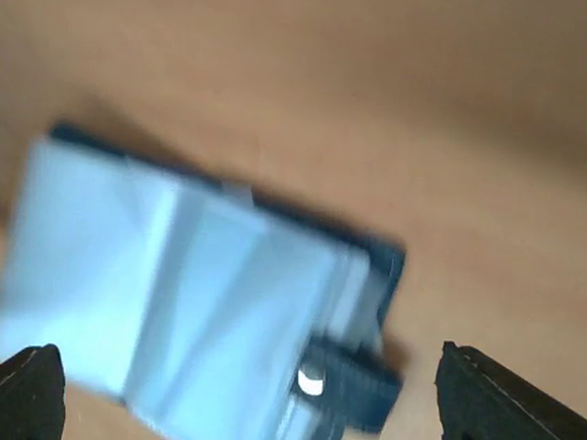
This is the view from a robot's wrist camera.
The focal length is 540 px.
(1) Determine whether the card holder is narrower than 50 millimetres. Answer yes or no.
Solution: no
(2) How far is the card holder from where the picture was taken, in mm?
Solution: 203 millimetres
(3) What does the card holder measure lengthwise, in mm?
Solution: 156 millimetres
